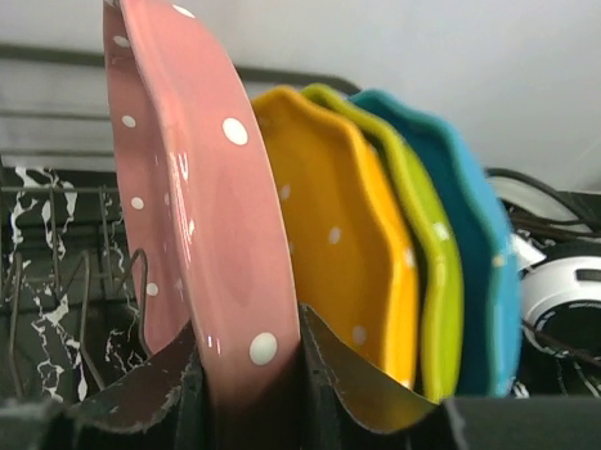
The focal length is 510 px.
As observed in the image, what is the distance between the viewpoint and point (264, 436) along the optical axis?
0.11m

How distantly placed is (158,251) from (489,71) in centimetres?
26.6

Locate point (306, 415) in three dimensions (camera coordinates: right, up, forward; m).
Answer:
(0.001, -0.042, 0.109)

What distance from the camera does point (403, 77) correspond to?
343mm

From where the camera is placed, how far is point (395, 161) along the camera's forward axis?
18.1 cm

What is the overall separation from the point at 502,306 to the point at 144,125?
15.0 cm

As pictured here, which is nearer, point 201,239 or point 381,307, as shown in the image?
point 201,239

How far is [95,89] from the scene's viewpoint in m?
0.28

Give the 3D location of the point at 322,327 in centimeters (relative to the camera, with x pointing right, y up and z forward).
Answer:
(0.5, -2.5, 12.1)

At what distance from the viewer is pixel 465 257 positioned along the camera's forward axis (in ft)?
0.61

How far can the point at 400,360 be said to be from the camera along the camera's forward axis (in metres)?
0.16

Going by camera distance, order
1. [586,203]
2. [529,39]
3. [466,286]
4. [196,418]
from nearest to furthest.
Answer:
1. [196,418]
2. [466,286]
3. [529,39]
4. [586,203]

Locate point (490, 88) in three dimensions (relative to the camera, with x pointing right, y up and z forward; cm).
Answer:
(13.6, 9.8, 37.5)

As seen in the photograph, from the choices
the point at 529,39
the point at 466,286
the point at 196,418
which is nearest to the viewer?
the point at 196,418

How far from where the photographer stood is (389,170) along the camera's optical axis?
7.27 inches

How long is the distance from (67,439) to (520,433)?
0.109 ft

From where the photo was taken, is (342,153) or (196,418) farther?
(342,153)

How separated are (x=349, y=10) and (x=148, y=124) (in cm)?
14.4

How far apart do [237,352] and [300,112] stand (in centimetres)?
12.8

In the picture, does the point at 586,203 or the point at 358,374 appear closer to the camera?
the point at 358,374

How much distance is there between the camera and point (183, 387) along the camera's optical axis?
0.08 metres

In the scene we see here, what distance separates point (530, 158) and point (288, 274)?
0.44 metres

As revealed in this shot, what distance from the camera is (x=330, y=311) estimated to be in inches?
7.11
